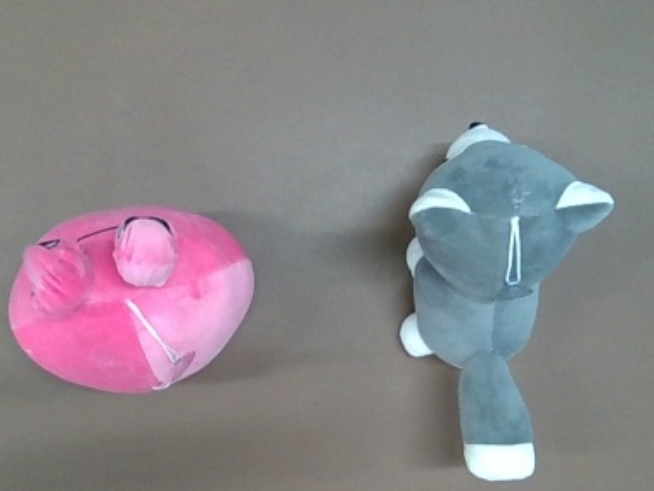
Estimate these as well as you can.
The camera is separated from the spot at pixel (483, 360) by 528 millimeters.
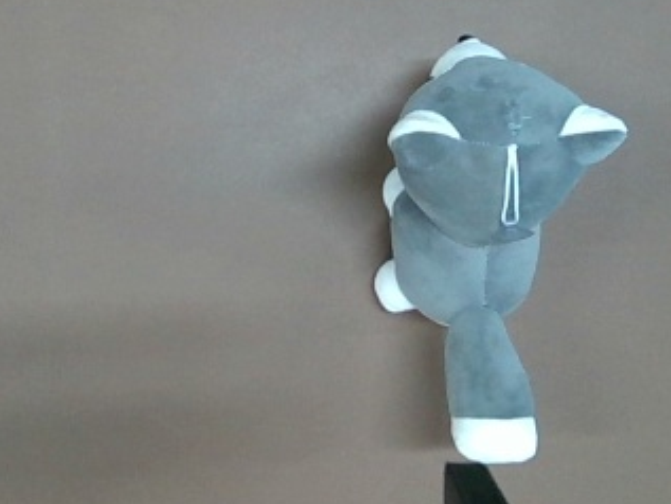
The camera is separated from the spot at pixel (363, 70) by 623 millimeters.
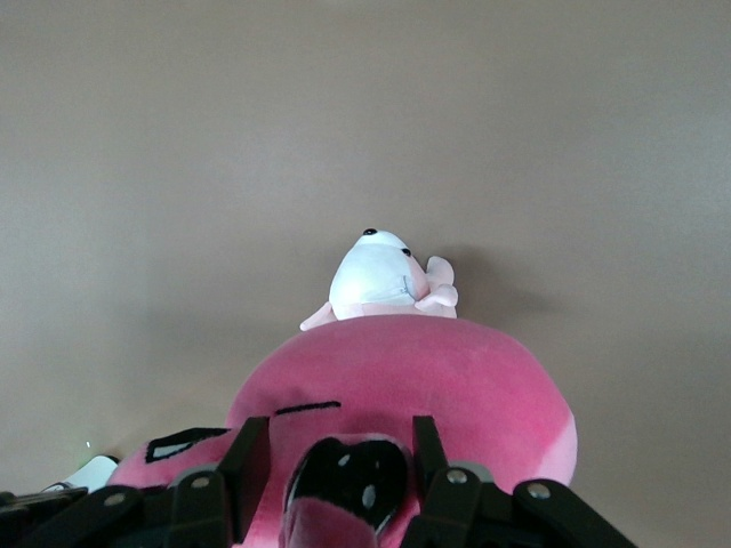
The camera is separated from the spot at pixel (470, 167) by 540 millimeters.
